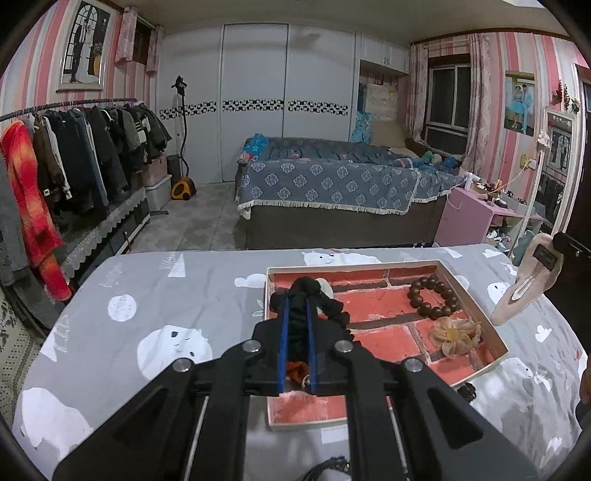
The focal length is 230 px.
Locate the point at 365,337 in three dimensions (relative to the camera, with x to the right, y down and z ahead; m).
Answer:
(0.094, 0.126, 0.276)

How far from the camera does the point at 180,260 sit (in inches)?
15.75

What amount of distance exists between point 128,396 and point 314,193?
1.409 meters

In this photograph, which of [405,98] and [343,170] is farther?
[405,98]

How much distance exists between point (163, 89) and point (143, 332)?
11.724 feet

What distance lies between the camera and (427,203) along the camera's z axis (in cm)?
162.4

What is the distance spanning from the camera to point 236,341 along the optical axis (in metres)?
0.266

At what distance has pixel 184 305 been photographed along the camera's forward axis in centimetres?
30.5

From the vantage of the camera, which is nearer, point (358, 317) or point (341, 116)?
point (358, 317)

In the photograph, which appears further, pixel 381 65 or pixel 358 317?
pixel 381 65

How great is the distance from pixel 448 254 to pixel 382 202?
1170 mm

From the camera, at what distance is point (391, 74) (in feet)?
9.048

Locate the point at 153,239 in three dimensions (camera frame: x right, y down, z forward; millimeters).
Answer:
(-1331, -28, 1837)

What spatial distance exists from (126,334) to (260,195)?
1.226m

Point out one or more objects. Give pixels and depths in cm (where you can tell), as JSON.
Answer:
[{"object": "brown bead bracelet", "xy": [434, 298]}, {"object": "grey bedspread", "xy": [148, 289], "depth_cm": 32.1}, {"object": "ruffled hair tie", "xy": [307, 296]}, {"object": "beige hair clip", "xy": [525, 281]}, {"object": "tray", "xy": [495, 335]}, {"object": "amber flower clip", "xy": [456, 333], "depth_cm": 24.1}]

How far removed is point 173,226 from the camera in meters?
2.082

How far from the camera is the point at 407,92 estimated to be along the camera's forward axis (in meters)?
2.731

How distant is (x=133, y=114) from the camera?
1395mm
